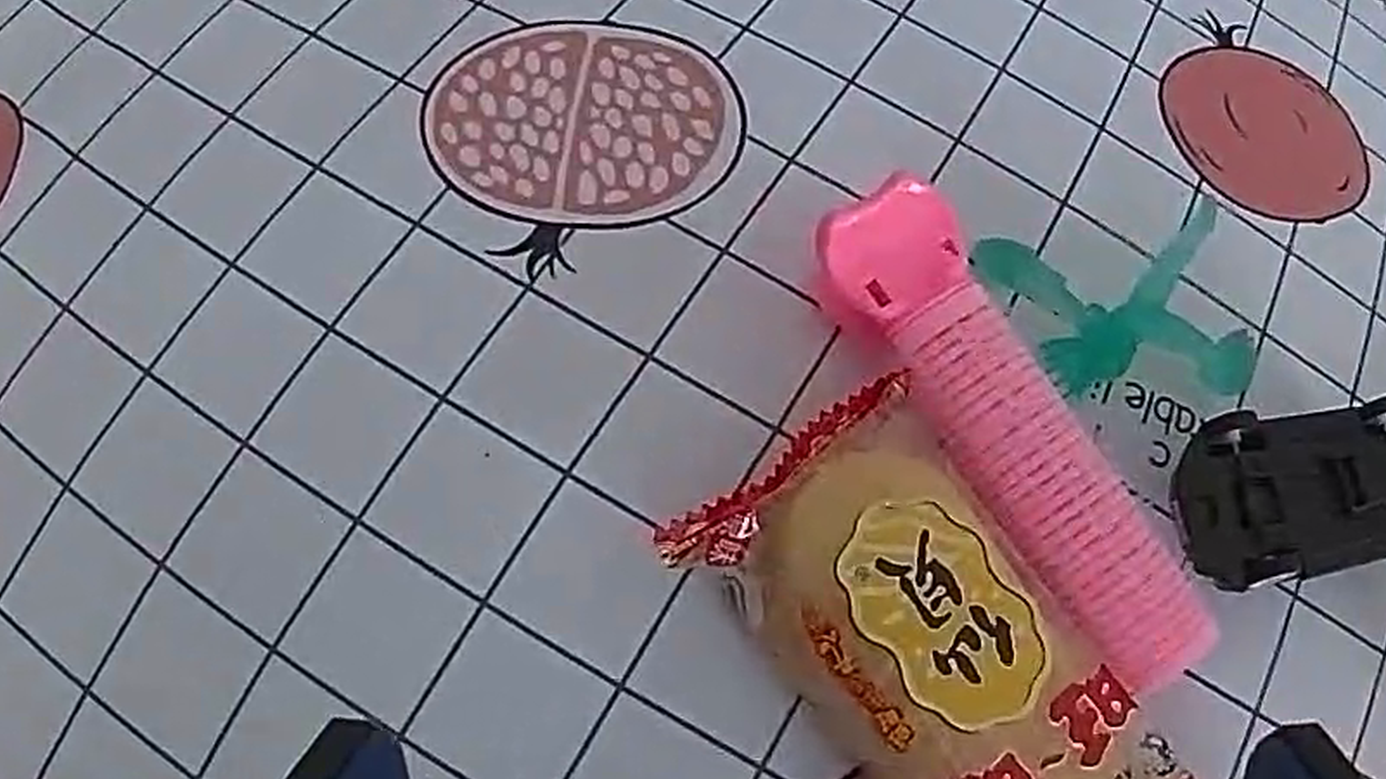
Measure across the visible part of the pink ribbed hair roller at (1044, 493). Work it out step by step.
Real span ≈ 11.5 cm
Opposite edges: (849, 201), (1171, 683)
Apparent span = √((1171 - 849)² + (683 - 201)²) = 580 px
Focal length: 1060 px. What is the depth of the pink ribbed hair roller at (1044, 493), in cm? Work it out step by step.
Distance from the camera = focal length × real span / apparent span = 1060 × 11.5 / 580 = 21.0 cm
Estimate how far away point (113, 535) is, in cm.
18.1
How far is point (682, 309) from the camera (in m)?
0.221
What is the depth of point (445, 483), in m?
0.198
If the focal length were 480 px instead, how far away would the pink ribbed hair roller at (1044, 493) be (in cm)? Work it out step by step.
Distance from the camera = focal length × real span / apparent span = 480 × 11.5 / 580 = 9.5 cm
